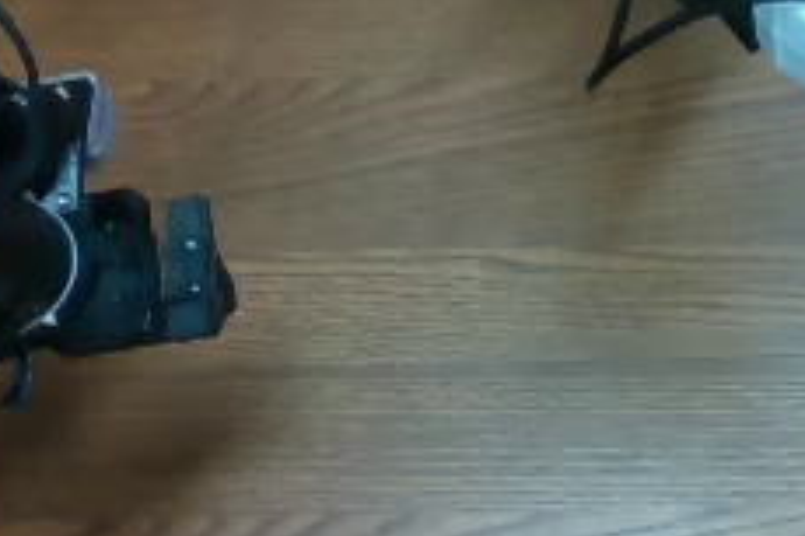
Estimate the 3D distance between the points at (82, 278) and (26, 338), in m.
0.038
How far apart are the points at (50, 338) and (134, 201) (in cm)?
6.9
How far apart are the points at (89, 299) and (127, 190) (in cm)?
5.0
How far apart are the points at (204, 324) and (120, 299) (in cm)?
3.8
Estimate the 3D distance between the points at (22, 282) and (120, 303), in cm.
5.6
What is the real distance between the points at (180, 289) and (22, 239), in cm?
9.1
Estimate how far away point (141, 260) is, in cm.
69.6
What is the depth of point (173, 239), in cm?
71.7
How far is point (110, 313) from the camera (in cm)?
69.3
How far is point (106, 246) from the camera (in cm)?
69.9
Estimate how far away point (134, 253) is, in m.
0.697
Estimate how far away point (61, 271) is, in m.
0.667
